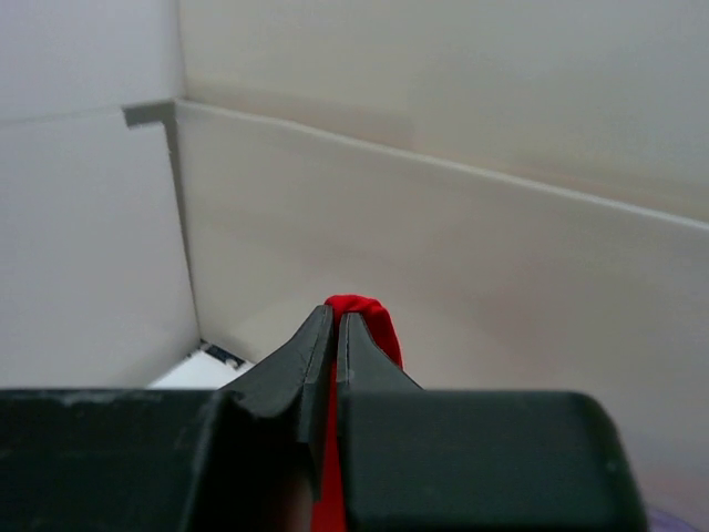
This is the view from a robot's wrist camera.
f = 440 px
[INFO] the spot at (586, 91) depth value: 52 centimetres
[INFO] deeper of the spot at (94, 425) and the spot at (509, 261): the spot at (509, 261)
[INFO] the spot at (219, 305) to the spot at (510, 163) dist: 70 centimetres
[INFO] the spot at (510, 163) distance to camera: 60 centimetres
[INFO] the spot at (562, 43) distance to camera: 52 centimetres
